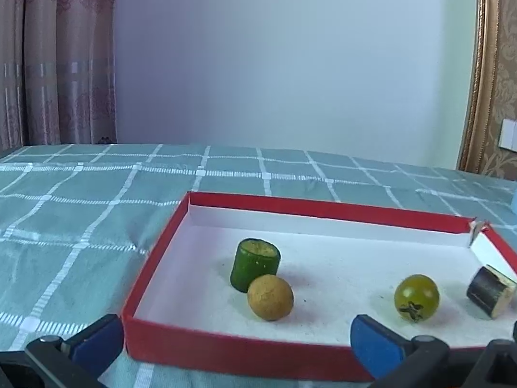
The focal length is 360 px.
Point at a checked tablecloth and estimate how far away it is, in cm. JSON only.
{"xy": [8, 234], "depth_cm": 30.1}
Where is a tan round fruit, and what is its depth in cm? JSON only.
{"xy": [270, 298], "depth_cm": 21.8}
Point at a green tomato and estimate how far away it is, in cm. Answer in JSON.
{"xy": [415, 298], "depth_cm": 22.0}
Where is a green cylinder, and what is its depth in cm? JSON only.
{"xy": [256, 263], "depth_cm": 24.5}
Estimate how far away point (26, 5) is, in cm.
70.3
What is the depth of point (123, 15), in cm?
106.9
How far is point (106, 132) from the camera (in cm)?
125.0
